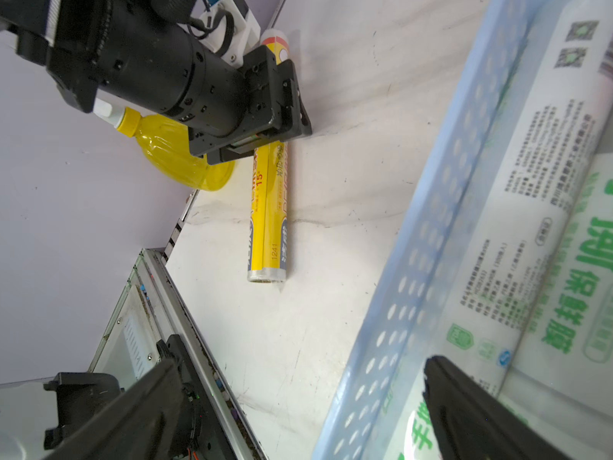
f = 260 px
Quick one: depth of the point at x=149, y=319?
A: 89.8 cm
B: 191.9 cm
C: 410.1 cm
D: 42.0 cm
D
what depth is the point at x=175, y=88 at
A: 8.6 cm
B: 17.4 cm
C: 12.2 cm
B
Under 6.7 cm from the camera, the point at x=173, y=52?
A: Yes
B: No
B
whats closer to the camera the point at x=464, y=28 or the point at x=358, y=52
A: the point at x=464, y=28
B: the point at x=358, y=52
A
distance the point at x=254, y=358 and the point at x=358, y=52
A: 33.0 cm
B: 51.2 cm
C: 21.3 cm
A
